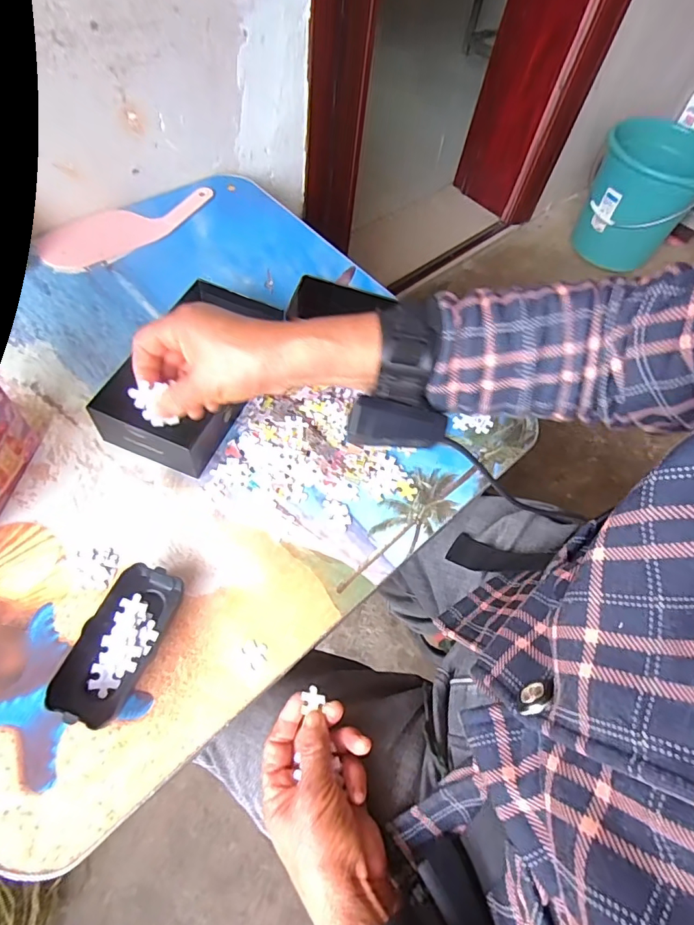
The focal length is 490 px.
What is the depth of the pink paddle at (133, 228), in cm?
61.7
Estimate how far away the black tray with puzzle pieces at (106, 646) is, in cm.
36.2
